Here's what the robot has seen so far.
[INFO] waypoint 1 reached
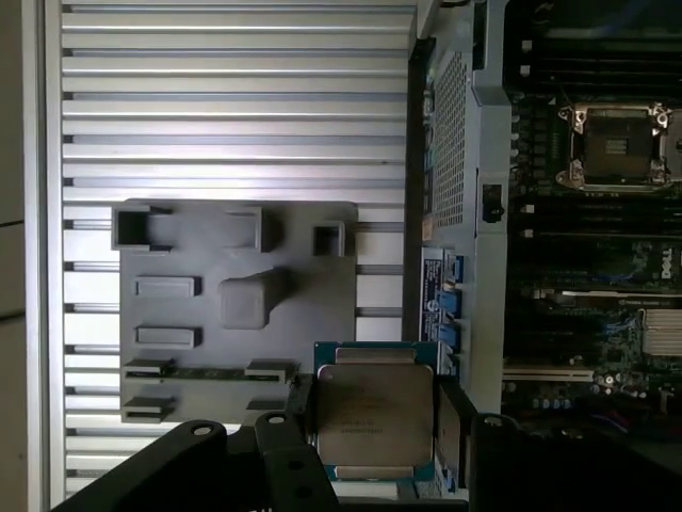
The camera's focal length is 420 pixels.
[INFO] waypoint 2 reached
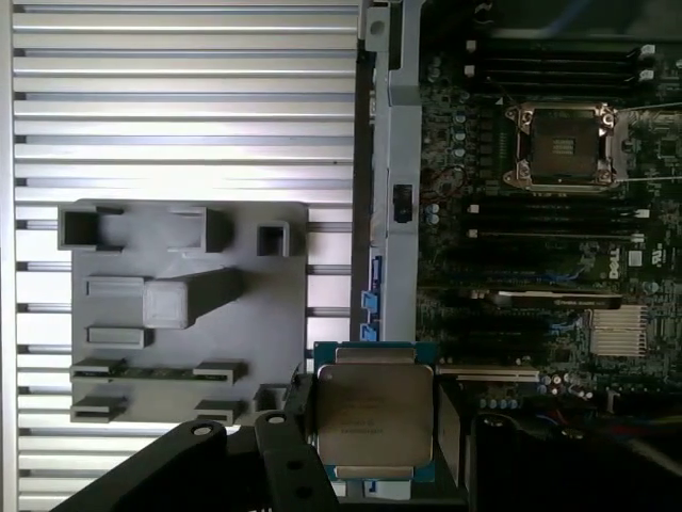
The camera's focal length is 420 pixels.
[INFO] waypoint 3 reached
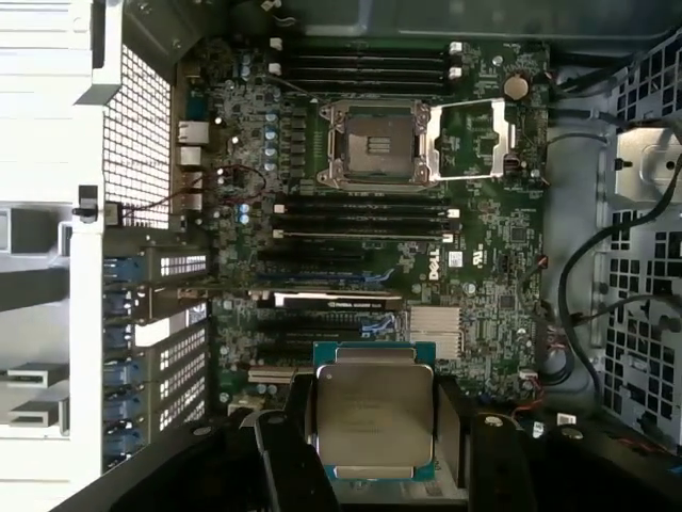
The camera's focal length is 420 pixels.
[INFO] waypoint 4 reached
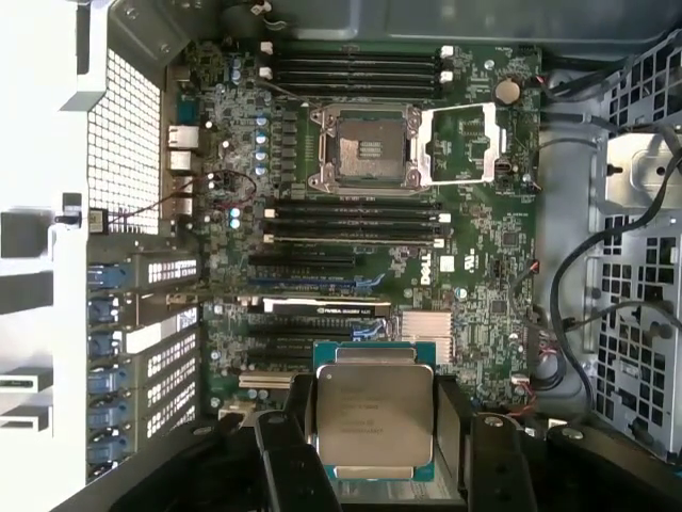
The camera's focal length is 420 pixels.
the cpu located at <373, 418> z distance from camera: 155 mm
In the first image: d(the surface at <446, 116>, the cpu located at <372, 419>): 219 mm
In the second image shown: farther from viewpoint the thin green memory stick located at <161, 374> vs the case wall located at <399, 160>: the thin green memory stick
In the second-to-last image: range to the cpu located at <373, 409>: 155 mm
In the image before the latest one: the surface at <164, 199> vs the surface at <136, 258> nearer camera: the surface at <136, 258>
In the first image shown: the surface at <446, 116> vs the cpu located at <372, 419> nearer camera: the cpu located at <372, 419>
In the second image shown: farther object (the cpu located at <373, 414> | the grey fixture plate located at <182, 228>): the grey fixture plate
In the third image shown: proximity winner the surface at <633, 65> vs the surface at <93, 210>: the surface at <93, 210>
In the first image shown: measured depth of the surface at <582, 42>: 360 mm
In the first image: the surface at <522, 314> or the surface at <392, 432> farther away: the surface at <522, 314>
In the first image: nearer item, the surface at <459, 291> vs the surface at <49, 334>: the surface at <459, 291>
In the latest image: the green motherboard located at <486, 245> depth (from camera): 363 mm
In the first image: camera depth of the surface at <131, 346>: 388 mm
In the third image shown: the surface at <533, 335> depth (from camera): 363 mm
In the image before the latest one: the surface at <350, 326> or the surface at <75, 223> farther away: the surface at <350, 326>
